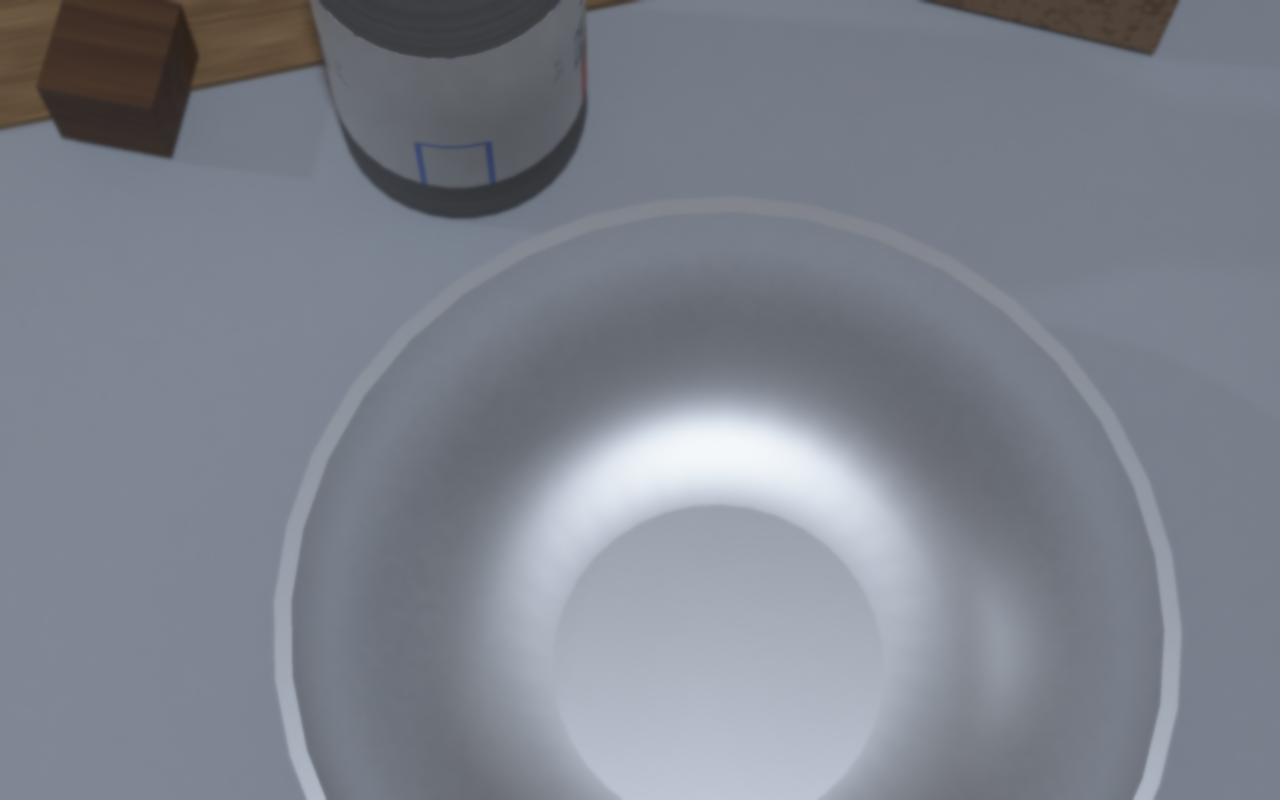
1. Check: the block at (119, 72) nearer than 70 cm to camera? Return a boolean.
true
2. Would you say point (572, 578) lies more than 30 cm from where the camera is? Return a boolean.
true
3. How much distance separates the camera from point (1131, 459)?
Looks like 44 cm.
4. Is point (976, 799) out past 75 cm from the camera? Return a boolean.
false
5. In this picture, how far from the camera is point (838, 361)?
Point (838, 361) sits about 48 cm away.
